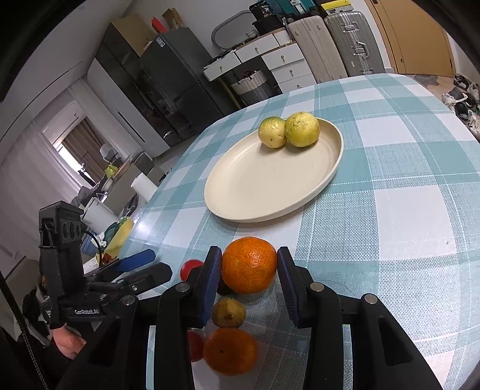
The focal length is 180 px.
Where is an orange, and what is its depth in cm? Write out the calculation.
Pixel: (249, 260)
Endpoints: (249, 236), (249, 293)
Size in the image = 293 − 236 = 57 px
Physical size ≈ 3.8 cm
Distance from the camera = focal length × physical size / size in the image = 180 × 3.8 / 57 = 12.0 cm
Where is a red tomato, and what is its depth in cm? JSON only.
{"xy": [195, 340], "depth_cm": 12.6}
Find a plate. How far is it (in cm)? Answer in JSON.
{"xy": [255, 183], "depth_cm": 24.6}
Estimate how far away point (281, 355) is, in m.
0.104
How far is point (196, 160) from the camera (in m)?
0.446
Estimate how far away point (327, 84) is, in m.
0.374
